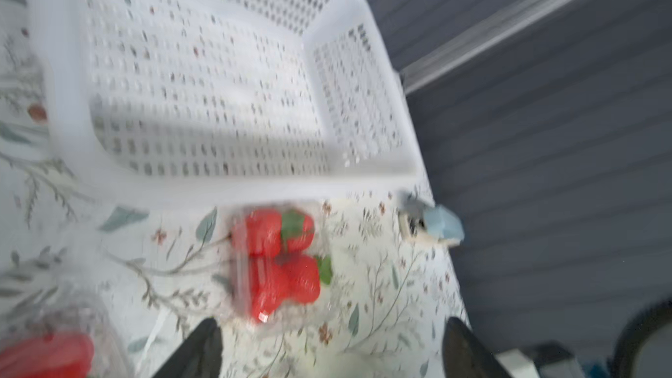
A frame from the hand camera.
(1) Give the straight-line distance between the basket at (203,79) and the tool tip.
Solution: 0.27 meters.
